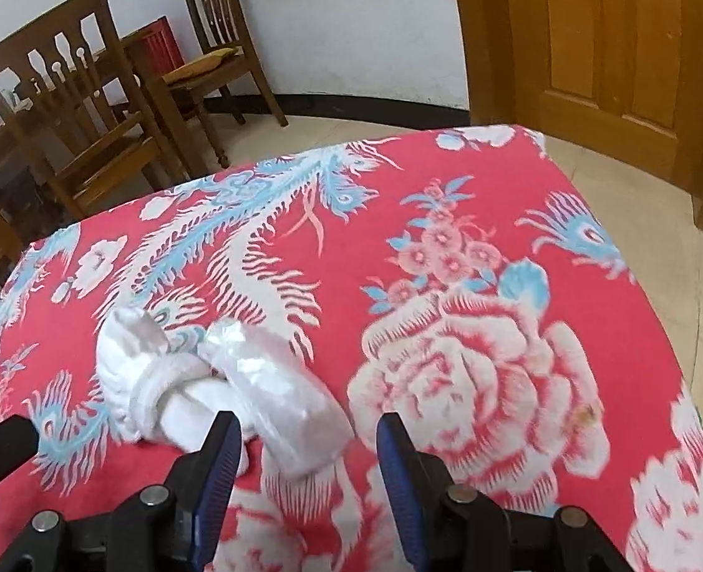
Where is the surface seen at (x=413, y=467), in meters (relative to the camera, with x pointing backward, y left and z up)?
(-0.087, -0.016, -0.045)

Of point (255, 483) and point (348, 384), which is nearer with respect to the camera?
point (255, 483)

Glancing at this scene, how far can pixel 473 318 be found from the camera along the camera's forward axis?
6.95 inches

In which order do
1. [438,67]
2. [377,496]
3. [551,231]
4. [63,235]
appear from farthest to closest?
[438,67] → [63,235] → [551,231] → [377,496]

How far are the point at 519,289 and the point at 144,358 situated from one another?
0.180 meters

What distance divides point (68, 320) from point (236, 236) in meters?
0.152

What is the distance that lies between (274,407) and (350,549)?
6.1 centimetres

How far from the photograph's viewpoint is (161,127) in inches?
45.58

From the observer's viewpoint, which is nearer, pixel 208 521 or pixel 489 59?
pixel 208 521

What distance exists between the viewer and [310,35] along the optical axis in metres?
1.388

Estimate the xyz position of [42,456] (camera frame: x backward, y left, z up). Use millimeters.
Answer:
(-160, 188, -101)

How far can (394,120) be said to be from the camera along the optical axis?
1494 mm

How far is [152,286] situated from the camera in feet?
0.786

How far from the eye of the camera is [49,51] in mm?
592

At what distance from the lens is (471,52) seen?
105.8cm

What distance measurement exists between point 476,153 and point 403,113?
1.317 meters

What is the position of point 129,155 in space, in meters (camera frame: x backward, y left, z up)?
(-0.937, 0.629, 0.397)

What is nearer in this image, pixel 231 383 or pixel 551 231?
pixel 231 383

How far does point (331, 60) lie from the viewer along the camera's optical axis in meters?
1.442

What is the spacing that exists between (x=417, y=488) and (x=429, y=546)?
0.65 inches

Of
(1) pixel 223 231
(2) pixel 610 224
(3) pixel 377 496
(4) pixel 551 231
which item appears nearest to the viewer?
(3) pixel 377 496

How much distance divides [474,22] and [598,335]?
1.222m

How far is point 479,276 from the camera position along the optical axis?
19.3 cm
